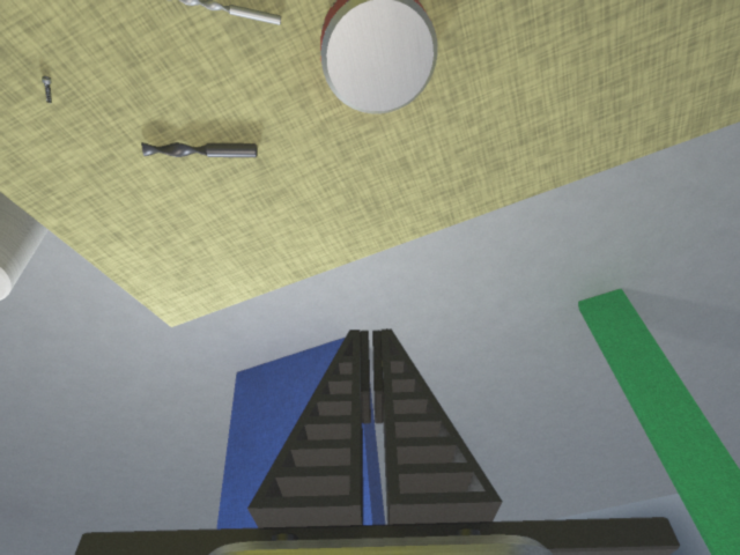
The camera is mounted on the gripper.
Centering the tool tip on the bolt located at x=47, y=88 calls for a sideways translation of 0.242m left.
Measured from the fingertips, the drill bit located at x=204, y=149 is 0.321m away.
The estimated depth of the can located at x=377, y=52 from the camera is 0.320m.
Only counting the approach direction, the drill bit located at x=237, y=10 is forward of the fingertip plane by 0.280m.
To be in line with the can located at x=377, y=52, the fingertips should slide 0.010m right.
In the left-right direction, the drill bit located at x=237, y=10 is displaced from the claw by 0.089m left.
The forward offset of the bolt located at x=47, y=88 from the gripper's fingertips along the approach axis is 0.272m.
